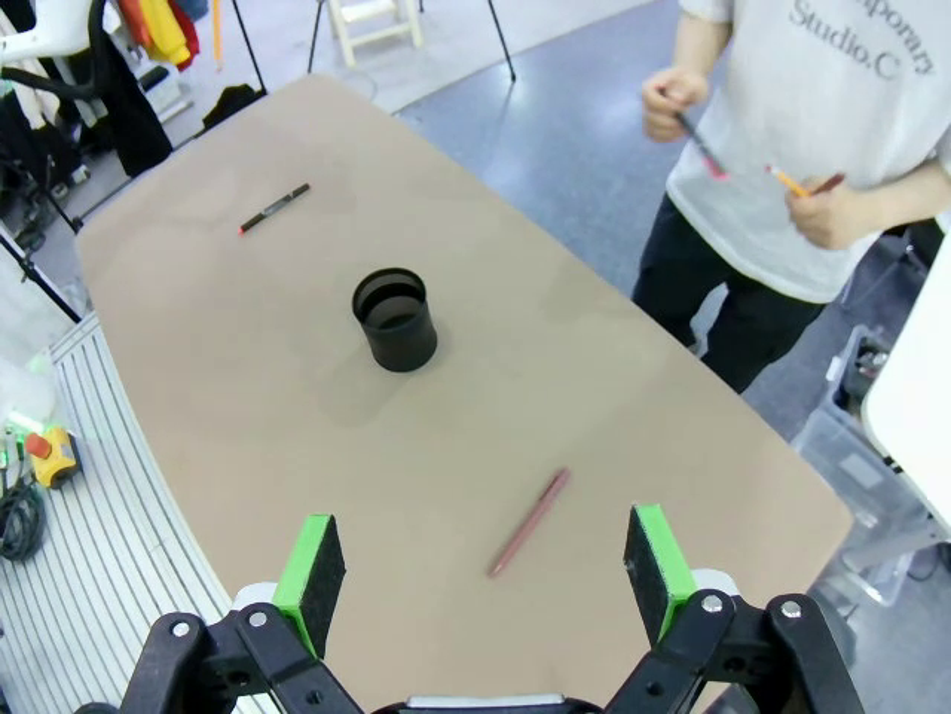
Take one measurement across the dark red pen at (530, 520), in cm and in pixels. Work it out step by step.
Physical size ≈ 14.0 cm
Edges: (490, 578), (566, 469)
Size in the image = √((566 - 490)² + (578 - 469)²) = 133 px
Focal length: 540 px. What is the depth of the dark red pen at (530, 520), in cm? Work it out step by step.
Depth = focal length · physical size / size in the image = 540 · 14.0 / 133 = 56.8 cm
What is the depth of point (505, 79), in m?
2.42
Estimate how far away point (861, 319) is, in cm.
168.1
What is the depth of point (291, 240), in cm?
74.9
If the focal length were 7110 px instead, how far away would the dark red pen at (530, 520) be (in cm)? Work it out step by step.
Depth = focal length · physical size / size in the image = 7110 · 14.0 / 133 = 748.4 cm
